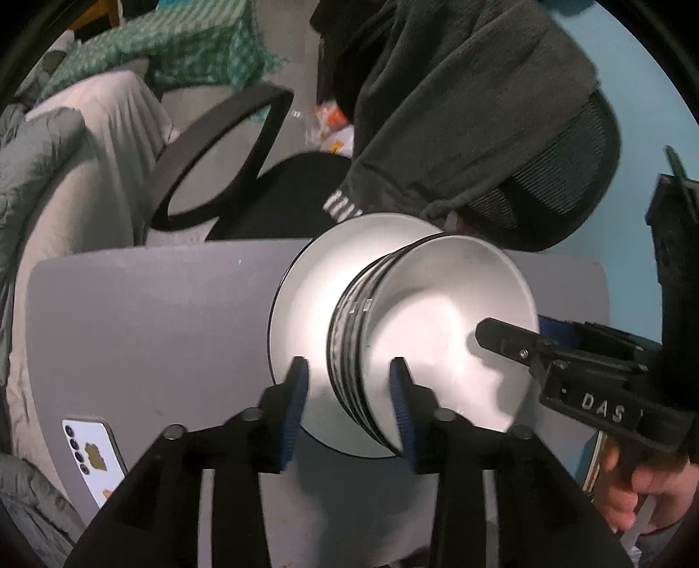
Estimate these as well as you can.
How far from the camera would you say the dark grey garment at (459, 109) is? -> roughly 26.5 cm
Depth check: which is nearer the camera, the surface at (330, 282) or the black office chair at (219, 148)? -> the surface at (330, 282)
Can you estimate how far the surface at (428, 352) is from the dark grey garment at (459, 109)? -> roughly 31.3 cm
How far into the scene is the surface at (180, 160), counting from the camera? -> roughly 22.7 cm
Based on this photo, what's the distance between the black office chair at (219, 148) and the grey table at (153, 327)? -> roughly 91.6 cm
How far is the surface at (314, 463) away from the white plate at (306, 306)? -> roughly 13.1 cm
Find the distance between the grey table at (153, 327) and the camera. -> roughly 16.0 cm
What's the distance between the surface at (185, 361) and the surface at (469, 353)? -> roughly 19.0 cm
